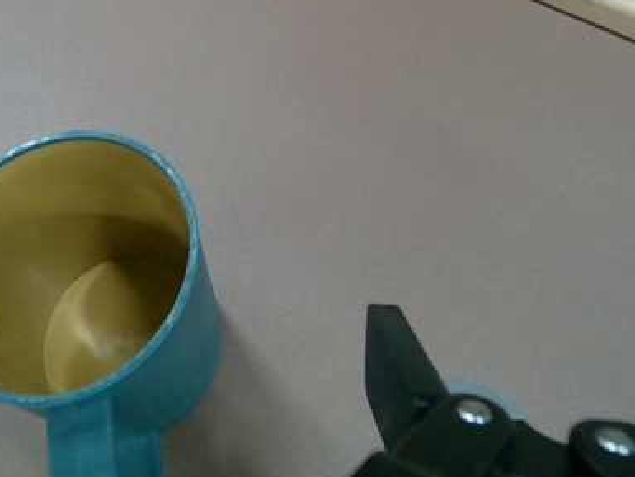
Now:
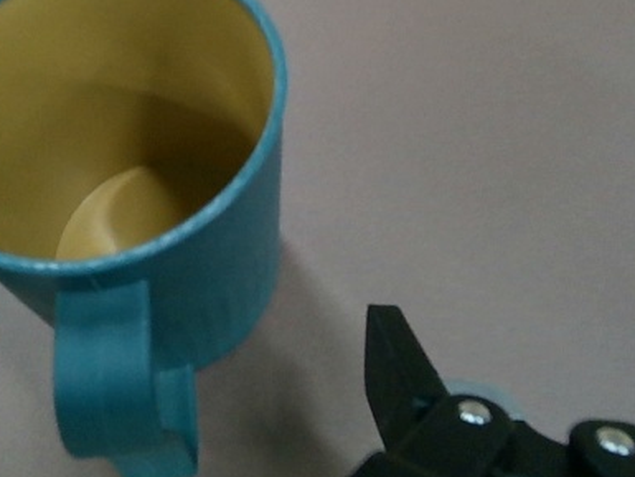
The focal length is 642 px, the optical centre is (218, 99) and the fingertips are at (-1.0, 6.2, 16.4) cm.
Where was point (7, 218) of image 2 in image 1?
[3, 335]
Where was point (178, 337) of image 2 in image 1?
[141, 417]
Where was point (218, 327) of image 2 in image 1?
[172, 404]
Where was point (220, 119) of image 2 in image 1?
[159, 227]
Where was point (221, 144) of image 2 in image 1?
[166, 240]
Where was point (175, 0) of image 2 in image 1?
[118, 158]
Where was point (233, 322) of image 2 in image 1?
[185, 398]
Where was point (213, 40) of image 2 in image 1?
[150, 185]
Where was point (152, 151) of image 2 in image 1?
[112, 249]
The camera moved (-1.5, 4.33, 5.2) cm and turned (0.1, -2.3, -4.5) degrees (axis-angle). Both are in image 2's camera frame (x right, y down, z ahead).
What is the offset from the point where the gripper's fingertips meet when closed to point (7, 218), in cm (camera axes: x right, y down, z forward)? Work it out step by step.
Same point in image 1: (3, 335)
Lens distortion: small
Corrected for the turn = (3, 335) rotated by (-0.1, 2.3, 4.5) degrees = (14, 317)
Disparity in y = 317 - 218 = 99 px
Pixels from centre = 317 - 99 = 218 px
Depth = (focal length * move down - pixels from centre * move ahead) / disparity = (642 * 4.33 - 218 * 5.2) / 99 = (2779.86 - 1133.6) / 99 = 1646.26 / 99 = 16.6 cm
Right of the camera = (x - centre x) * depth / focal length = (7 - 218) * 16.6 / 642 = -5.5 cm
Down from the camera = (y - centre y) * depth / focal length = (218 - 99) * 16.6 / 642 = 3.1 cm
From the fingertips = (right, down, depth) - fingertips = (-5.5, 3.1, 16.6) - (-1.0, 6.2, 16.4) = (-4.5, -3.1, 0.2) cm
Would the fingertips close on that exact spot? no
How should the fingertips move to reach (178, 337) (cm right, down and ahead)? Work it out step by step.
Same point in image 1: (141, 417)
Lens distortion: small
Corrected for the turn = (141, 417) rotated by (-0.1, 2.3, 4.5) degrees = (142, 411)
Disparity in y = 411 - 337 = 74 px
Pixels from centre = 411 - 99 = 312 px
Depth = (focal length * move down - pixels from centre * move ahead) / disparity = (642 * 4.33 - 312 * 5.2) / 74 = (2779.86 - 1622.4) / 74 = 1157.46 / 74 = 15.6 cm
Right of the camera = (x - centre x) * depth / focal length = (178 - 218) * 15.6 / 642 = -1.0 cm
Down from the camera = (y - centre y) * depth / focal length = (337 - 99) * 15.6 / 642 = 5.8 cm
From the fingertips = (right, down, depth) - fingertips = (-1.0, 5.8, 15.6) - (-1.0, 6.2, 16.4) = (0.0, -0.4, -0.8) cm
Would the fingertips close on that exact spot? yes
